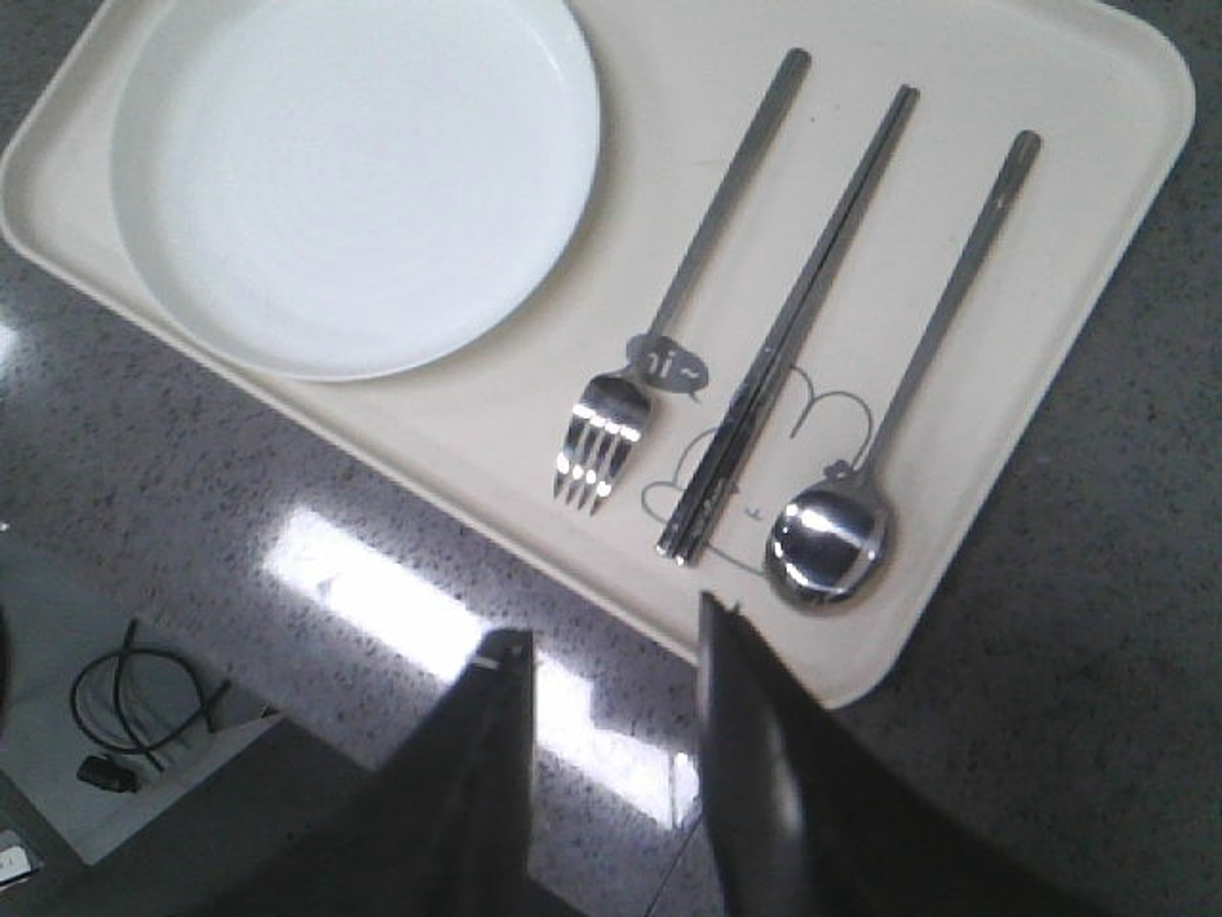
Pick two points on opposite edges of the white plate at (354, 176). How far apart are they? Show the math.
True size ~ 18.0 cm
Opposite edges: (113, 190), (589, 190)
Size in the image = 589 - 113 = 476 px
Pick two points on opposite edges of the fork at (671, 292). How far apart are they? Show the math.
True size ~ 18.5 cm
Opposite edges: (567, 503), (794, 48)
Size in the image = sqrt((794 - 567)**2 + (503 - 48)**2) = 508 px
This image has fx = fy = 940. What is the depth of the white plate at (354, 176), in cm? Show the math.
Depth = focal length * true size / size in the image = 940 * 18.0 / 476 = 35.5 cm
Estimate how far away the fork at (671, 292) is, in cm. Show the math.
Depth = focal length * true size / size in the image = 940 * 18.5 / 508 = 34.2 cm
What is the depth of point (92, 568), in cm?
34.7
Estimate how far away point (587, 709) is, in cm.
31.8
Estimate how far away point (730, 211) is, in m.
0.339
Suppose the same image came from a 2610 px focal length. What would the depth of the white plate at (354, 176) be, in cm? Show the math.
Depth = focal length * true size / size in the image = 2610 * 18.0 / 476 = 98.7 cm
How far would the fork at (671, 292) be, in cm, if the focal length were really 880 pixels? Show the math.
Depth = focal length * true size / size in the image = 880 * 18.5 / 508 = 32.0 cm
